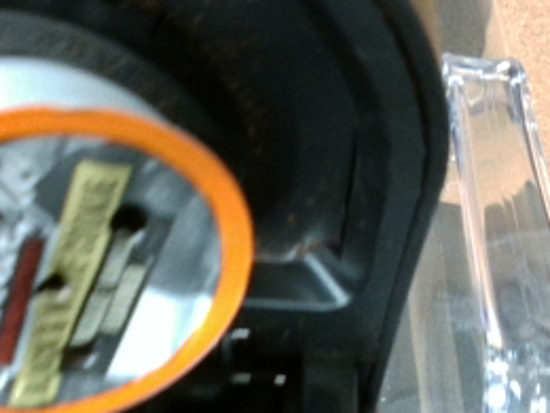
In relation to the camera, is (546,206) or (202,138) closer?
(202,138)

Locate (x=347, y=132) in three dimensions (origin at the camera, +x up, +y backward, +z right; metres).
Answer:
(0.011, -0.100, 0.011)

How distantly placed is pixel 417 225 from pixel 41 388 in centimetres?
6.0

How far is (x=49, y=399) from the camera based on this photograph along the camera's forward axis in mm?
90

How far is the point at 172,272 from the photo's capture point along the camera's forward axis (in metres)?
0.085

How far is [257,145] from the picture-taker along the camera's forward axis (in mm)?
104

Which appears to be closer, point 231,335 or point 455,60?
point 231,335

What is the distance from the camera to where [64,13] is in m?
0.080

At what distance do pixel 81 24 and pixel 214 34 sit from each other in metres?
0.018

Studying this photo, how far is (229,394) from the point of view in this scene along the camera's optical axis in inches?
5.94

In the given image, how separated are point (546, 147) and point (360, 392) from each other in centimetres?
37.4

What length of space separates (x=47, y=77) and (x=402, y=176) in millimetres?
50

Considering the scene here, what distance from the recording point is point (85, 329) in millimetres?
86

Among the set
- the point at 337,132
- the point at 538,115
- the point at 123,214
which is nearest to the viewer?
the point at 123,214

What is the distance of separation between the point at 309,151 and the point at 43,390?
0.053m

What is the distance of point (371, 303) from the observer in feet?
0.396

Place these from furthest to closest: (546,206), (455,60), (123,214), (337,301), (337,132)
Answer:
(455,60), (546,206), (337,301), (337,132), (123,214)

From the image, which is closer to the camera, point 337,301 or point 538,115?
point 337,301

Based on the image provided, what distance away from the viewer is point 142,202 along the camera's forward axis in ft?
0.257

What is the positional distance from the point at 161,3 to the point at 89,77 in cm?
1.4

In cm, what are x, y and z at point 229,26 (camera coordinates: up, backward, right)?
(2.4, -8.7, -0.6)

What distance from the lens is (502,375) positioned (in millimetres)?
172

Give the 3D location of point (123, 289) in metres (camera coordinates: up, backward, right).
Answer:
(-0.011, -0.084, -0.020)
